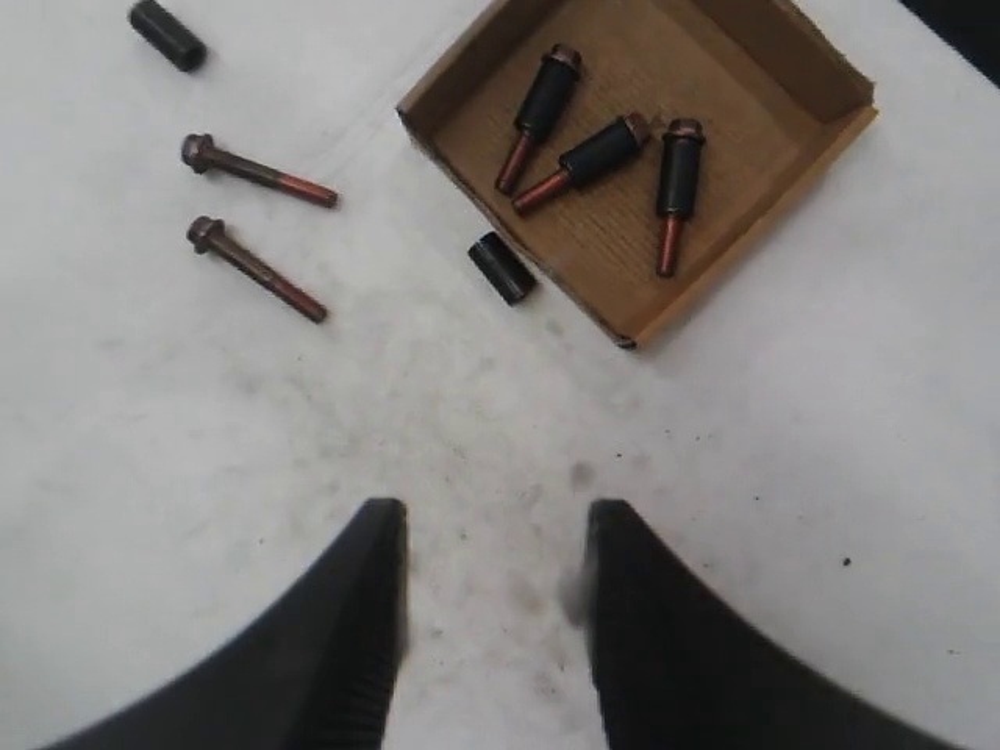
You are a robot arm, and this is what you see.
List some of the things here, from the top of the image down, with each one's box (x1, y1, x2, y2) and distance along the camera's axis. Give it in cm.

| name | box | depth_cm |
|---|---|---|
| cardboard box | [398, 0, 877, 348] | 37.3 |
| metal bolt | [495, 44, 583, 195] | 36.1 |
| metal bolt | [512, 112, 650, 216] | 36.0 |
| metal bolt | [656, 119, 706, 278] | 35.9 |
| metal bolt | [181, 134, 339, 208] | 36.7 |
| metal bolt | [188, 216, 328, 323] | 36.6 |

